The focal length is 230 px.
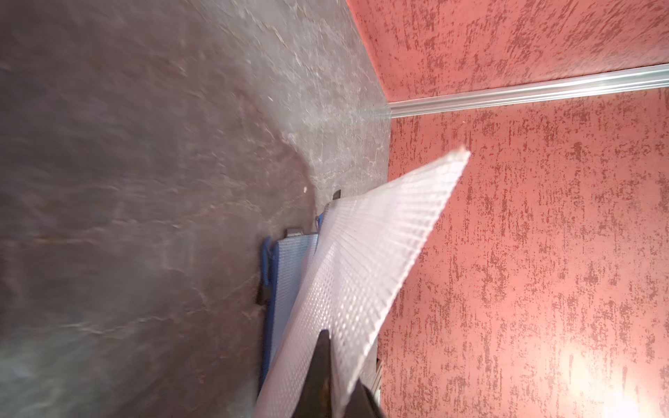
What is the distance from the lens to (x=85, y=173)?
103mm

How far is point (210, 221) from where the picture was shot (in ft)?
0.53

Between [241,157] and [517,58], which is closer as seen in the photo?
[241,157]

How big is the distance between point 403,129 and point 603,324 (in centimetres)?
64.7

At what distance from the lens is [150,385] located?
130 mm

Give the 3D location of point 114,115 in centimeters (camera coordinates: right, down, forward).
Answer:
(-10.4, -4.1, 11.2)

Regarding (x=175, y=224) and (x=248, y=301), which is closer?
(x=175, y=224)

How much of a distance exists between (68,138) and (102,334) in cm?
8.5

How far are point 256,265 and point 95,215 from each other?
0.12 meters

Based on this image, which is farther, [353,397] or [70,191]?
[70,191]

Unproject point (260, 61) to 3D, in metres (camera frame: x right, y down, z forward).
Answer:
(-0.061, -0.115, 0.197)

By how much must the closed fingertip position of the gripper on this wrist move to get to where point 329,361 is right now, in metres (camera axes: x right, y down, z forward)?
(-0.001, -0.004, -0.020)

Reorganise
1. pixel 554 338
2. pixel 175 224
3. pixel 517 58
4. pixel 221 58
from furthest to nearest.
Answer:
pixel 554 338
pixel 517 58
pixel 221 58
pixel 175 224

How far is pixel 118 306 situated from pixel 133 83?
10.5 centimetres

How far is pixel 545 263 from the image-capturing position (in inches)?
22.50

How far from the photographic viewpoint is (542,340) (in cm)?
56.5

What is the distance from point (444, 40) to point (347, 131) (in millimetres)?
274

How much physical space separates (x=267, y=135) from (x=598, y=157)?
75.9 centimetres

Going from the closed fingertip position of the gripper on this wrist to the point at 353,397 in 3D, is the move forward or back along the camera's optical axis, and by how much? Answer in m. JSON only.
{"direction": "back", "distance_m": 0.033}

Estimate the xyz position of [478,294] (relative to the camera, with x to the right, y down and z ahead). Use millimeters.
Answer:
(390, 219, 624)

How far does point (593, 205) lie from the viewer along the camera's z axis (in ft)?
1.78

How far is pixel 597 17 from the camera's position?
15.07 inches

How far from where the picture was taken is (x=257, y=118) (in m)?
0.20

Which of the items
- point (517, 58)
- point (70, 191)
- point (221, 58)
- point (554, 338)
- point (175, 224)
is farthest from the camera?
point (554, 338)

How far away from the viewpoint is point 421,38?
45.0 centimetres

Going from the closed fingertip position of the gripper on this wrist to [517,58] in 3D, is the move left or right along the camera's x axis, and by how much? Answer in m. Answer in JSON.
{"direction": "right", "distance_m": 0.390}

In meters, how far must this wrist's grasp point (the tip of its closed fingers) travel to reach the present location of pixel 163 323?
0.11
